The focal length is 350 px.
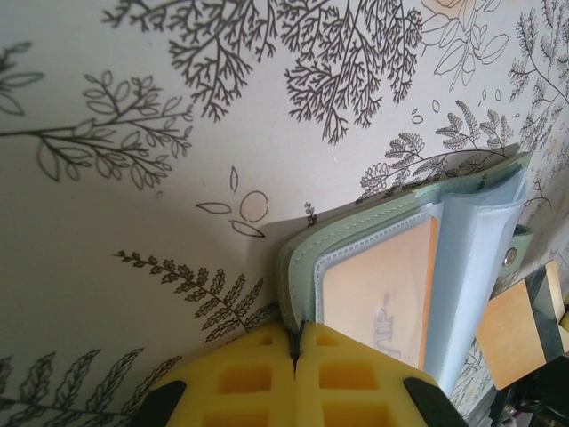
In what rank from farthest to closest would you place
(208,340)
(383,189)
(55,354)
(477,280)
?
1. (477,280)
2. (383,189)
3. (208,340)
4. (55,354)

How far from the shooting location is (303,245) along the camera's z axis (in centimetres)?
8.3

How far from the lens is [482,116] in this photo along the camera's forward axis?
13.3 cm

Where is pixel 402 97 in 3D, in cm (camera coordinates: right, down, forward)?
(3.2, -3.3, 9.7)

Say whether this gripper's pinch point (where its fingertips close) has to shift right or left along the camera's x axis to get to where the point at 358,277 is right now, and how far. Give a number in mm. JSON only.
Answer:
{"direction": "right", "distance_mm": 19}

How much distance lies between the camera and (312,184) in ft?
0.277

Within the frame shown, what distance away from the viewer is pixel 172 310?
70 mm

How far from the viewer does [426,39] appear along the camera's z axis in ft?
0.314

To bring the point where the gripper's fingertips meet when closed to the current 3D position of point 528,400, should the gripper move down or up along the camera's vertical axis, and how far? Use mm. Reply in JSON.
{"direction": "down", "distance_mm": 186}

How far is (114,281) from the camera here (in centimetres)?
6.0

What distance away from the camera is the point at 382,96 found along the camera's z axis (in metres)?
0.091

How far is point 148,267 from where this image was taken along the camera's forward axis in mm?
63

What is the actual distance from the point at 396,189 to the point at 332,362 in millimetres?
60

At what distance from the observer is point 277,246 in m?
0.083

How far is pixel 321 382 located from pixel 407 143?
73mm

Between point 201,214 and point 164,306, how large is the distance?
0.065 ft

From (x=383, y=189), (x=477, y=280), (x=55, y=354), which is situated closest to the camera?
(x=55, y=354)

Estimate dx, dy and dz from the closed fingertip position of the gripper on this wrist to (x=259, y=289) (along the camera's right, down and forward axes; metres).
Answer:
(-0.009, -0.016, -0.010)

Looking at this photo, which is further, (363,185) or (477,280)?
(477,280)

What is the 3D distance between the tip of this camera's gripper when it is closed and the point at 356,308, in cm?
2.2

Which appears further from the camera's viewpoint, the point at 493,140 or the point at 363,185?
the point at 493,140

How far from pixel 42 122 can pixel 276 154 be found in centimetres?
4.1

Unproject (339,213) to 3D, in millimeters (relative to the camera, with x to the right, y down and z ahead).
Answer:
(14, 0, 95)

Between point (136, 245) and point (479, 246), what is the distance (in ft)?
0.382

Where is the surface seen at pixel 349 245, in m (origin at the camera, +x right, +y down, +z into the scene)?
(0.017, 0.008, 0.092)

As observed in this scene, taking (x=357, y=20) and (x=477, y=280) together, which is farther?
(x=477, y=280)

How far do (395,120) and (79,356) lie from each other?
0.093 metres
